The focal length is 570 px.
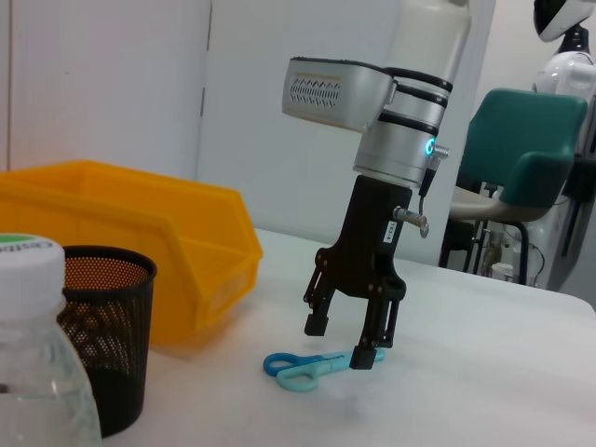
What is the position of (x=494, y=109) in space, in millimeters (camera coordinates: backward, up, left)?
(-1632, 333, -578)

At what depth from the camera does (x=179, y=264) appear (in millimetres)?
452

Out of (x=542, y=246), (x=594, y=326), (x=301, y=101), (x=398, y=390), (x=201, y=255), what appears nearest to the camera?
(x=301, y=101)

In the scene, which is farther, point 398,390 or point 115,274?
point 398,390

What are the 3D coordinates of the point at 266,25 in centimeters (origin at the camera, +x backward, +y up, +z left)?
(-82.1, 28.9, 3.6)

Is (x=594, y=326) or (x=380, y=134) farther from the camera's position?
(x=594, y=326)

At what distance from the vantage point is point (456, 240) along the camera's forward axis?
2202 millimetres

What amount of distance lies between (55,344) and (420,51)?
31.5cm

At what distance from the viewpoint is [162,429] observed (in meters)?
0.383

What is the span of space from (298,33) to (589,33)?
1.585m

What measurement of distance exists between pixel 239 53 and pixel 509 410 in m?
0.607

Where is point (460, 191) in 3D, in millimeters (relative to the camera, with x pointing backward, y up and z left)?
(-1545, 94, -458)

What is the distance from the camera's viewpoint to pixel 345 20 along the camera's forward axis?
793mm

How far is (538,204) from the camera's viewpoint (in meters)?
1.398

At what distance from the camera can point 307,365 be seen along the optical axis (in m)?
0.476

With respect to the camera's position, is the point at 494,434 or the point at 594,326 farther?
the point at 594,326

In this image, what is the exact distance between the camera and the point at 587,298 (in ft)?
6.029

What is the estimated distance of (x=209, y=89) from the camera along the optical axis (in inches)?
34.12

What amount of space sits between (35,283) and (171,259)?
0.932 feet

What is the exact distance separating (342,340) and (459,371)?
110 millimetres

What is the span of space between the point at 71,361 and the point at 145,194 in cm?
41.2

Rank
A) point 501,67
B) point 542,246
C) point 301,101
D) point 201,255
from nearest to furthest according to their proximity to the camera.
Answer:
point 301,101
point 201,255
point 542,246
point 501,67

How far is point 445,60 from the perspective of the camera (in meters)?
0.401
